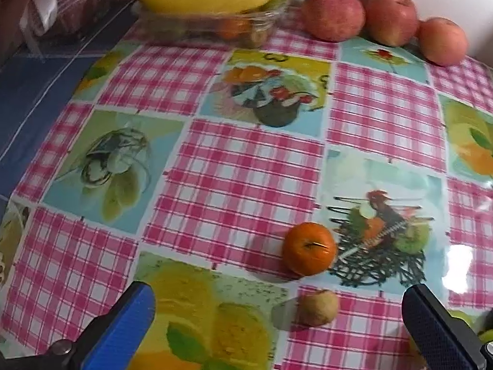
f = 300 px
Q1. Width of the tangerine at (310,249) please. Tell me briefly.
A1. Around 36 mm across.

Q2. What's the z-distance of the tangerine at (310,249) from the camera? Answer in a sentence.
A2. The tangerine at (310,249) sits about 187 mm away.

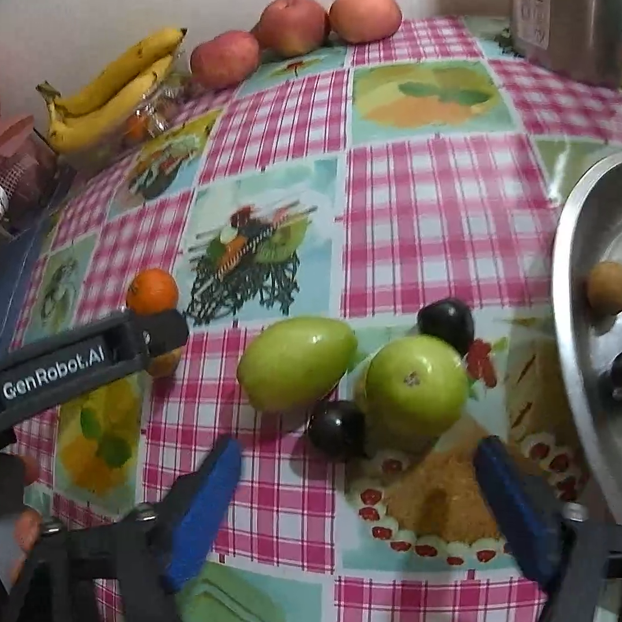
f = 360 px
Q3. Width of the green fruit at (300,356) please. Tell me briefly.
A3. Around 36 mm across.

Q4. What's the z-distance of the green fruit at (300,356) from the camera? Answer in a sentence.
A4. The green fruit at (300,356) sits about 138 mm away.

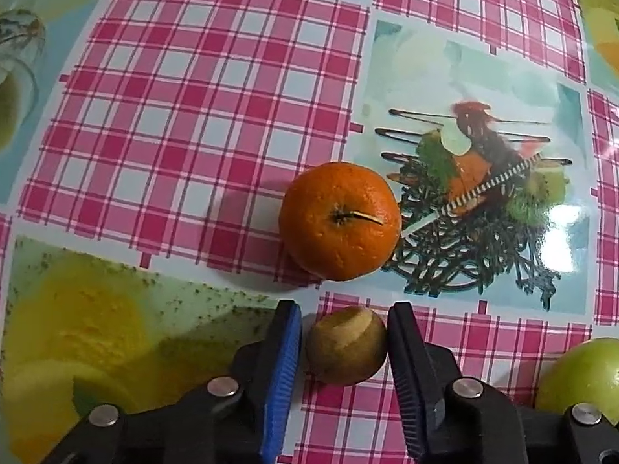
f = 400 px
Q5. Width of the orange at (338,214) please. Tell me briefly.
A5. Around 35 mm across.

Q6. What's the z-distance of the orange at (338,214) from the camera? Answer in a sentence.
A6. The orange at (338,214) sits about 109 mm away.

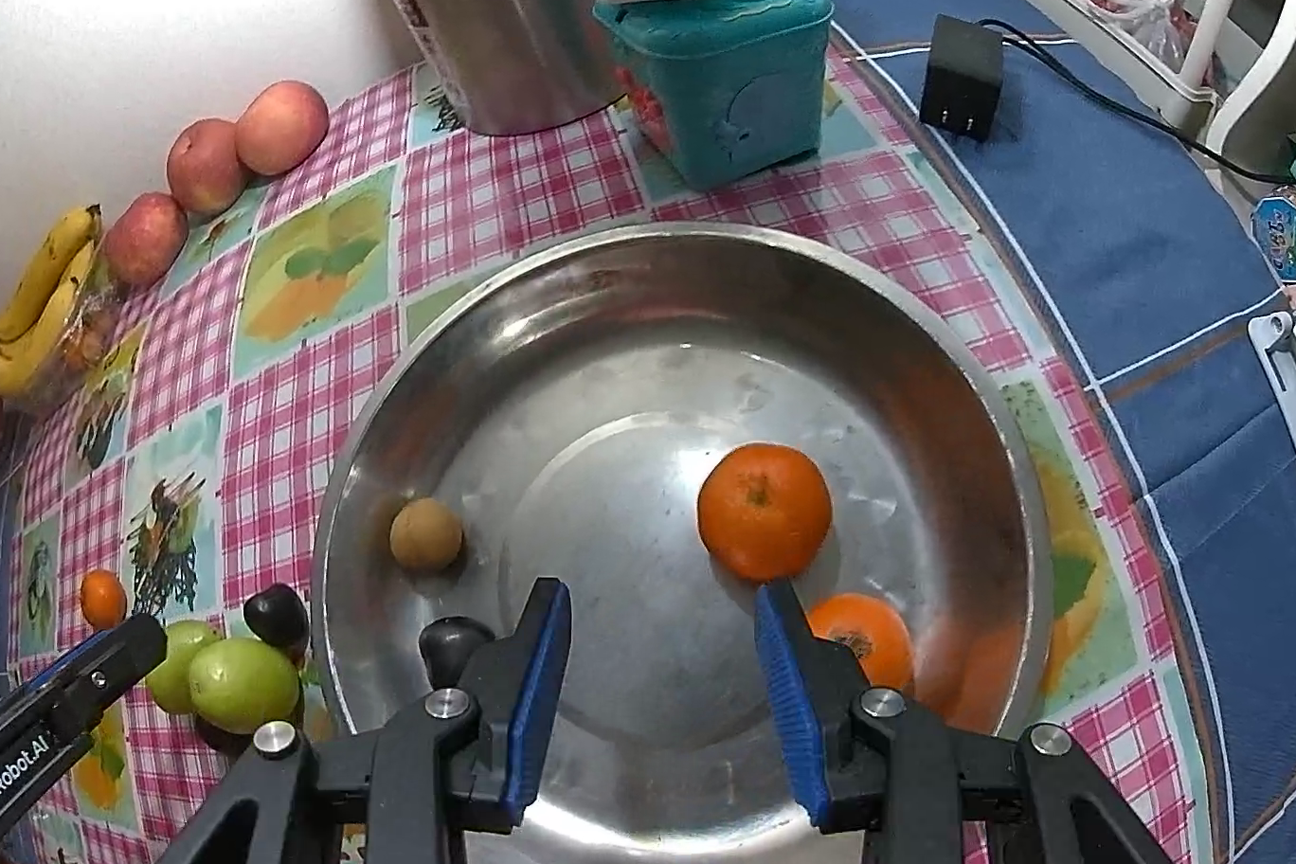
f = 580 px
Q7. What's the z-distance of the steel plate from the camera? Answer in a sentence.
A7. The steel plate sits about 214 mm away.

